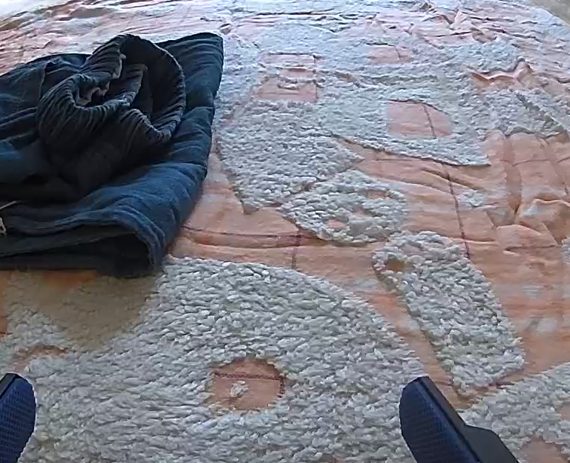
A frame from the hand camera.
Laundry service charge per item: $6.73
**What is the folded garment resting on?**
It is resting on a peach-coloured cloth with raised white patches.

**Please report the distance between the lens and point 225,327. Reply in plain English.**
The depth of point 225,327 is 17.0 cm.

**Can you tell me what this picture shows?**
A folded dark blue garment lies on a peach and white textured cloth, with two gripper tips showing at the bottom edge.

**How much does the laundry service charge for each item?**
$6.73 per item

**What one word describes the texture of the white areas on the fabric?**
Fluffy

